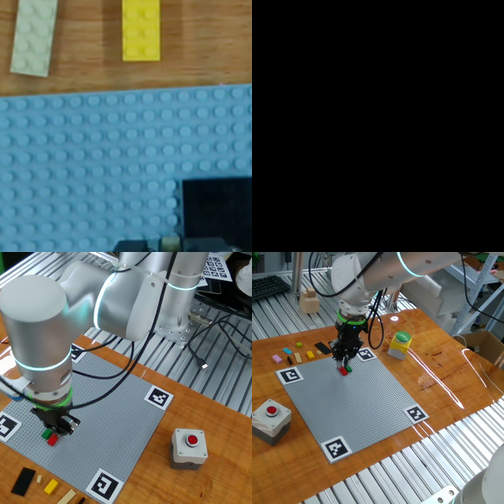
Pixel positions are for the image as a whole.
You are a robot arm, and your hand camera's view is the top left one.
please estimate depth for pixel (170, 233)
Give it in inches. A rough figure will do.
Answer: 11in, roughly.
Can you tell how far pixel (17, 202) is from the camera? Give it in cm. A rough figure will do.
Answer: Roughly 29cm from the viewpoint.
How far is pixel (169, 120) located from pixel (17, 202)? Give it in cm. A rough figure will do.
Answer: 8cm
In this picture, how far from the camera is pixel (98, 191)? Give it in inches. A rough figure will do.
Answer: Estimated at 11in.
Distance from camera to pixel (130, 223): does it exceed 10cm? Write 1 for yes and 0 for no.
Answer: 1
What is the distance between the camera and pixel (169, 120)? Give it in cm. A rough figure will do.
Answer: Around 28cm.
